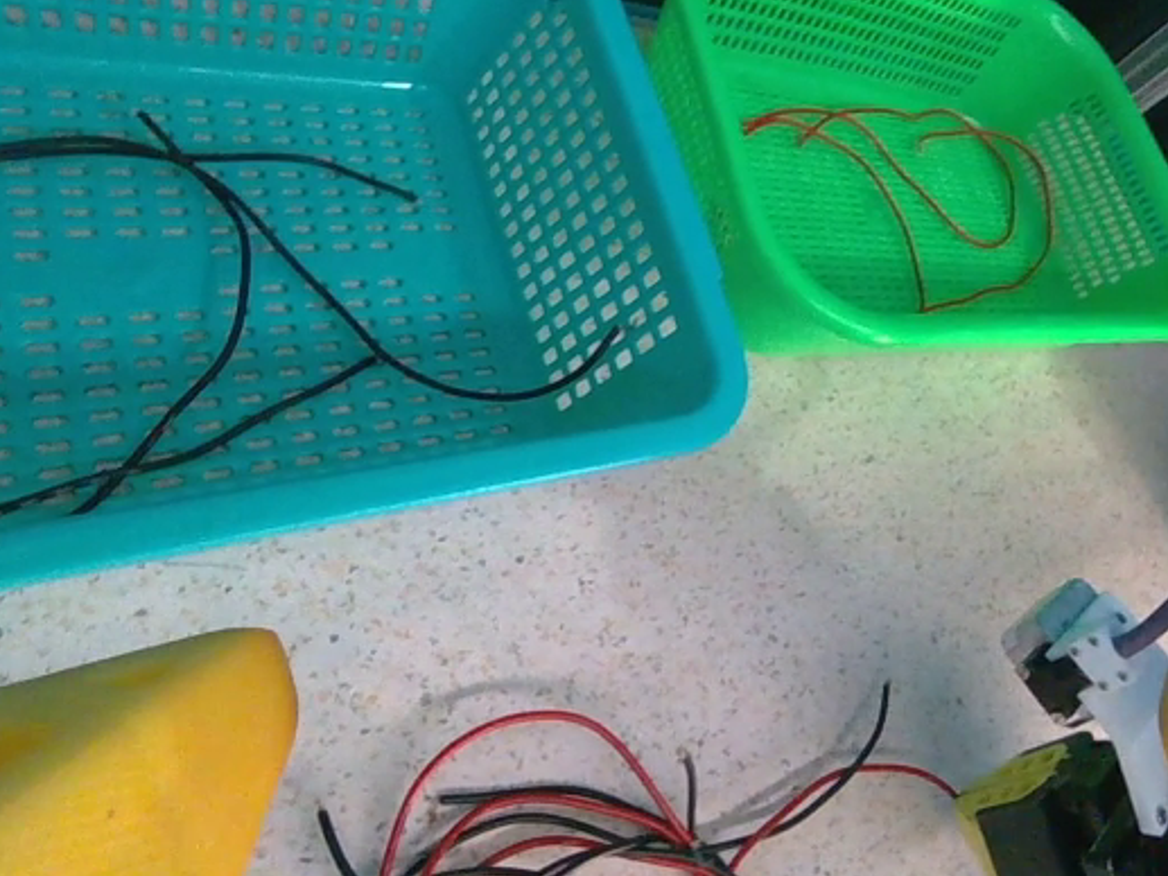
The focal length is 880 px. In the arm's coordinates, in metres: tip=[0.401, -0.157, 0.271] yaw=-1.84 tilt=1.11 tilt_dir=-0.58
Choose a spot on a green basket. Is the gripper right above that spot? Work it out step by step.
Green basket: pixel (769, 308)
Where the gripper would land: (312, 821)
Error right in the image ≈ 0.131 m
Error up in the image ≈ 0.204 m
Image right, in the arm's axes = (cos(yaw), sin(yaw)) = (cos(-1.84), sin(-1.84)) = (-0.266, -0.964)
Image up, in the arm's axes = (-sin(yaw), cos(yaw)) = (0.964, -0.266)
Move = error right * image right + error up * image up = 0.131 * (-0.266, -0.964) + 0.204 * (0.964, -0.266) = (0.162, -0.181) m
New position = tip + move = (0.401, -0.157) + (0.162, -0.181) = (0.563, -0.338) m
Distance to move = sqrt(0.162^2 + (-0.181)^2) = 0.243 m
Lined up (within 0.02 m)? 0.243 >= 0.02, so no
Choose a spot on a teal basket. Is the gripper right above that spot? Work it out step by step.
Teal basket: pixel (644, 308)
Where the gripper would land: (312, 821)
Error right in the image ≈ 0.067 m
Error up in the image ≈ 0.174 m
Image right, in the arm's axes = (cos(yaw), sin(yaw)) = (cos(-1.84), sin(-1.84)) = (-0.266, -0.964)
Image up, in the arm's axes = (-sin(yaw), cos(yaw)) = (0.964, -0.266)
Move = error right * image right + error up * image up = 0.067 * (-0.266, -0.964) + 0.174 * (0.964, -0.266) = (0.150, -0.111) m
New position = tip + move = (0.401, -0.157) + (0.150, -0.111) = (0.551, -0.268) m
Distance to move = sqrt(0.150^2 + (-0.111)^2) = 0.187 m
Lined up (within 0.02 m)? 0.187 >= 0.02, so no
